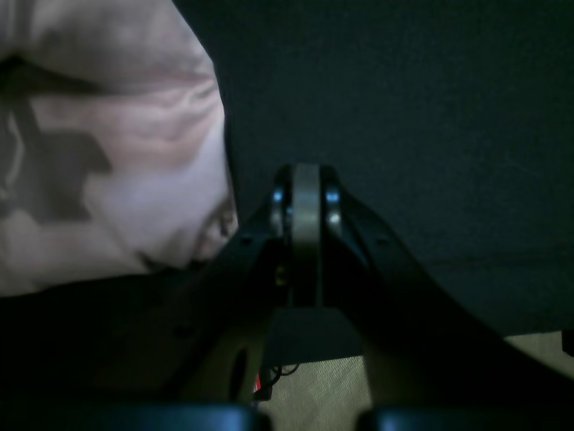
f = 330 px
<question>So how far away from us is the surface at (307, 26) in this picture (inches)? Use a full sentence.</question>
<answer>The distance between the lens and the surface at (307, 26) is 7.6 inches.</answer>
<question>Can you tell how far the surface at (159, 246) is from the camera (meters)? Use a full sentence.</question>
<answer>The estimated depth of the surface at (159, 246) from the camera is 0.200 meters.</answer>
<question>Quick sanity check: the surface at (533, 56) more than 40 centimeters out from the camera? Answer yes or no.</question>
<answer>No</answer>
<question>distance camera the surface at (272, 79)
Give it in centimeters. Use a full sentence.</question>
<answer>The estimated depth of the surface at (272, 79) from the camera is 19.5 centimeters.</answer>
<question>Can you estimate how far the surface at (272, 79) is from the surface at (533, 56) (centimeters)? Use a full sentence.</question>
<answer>Measured point to point, the surface at (533, 56) and the surface at (272, 79) are 16.4 centimeters apart.</answer>
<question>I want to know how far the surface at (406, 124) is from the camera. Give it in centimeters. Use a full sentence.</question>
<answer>Looking through the camera, the surface at (406, 124) is about 19.7 centimeters away.</answer>
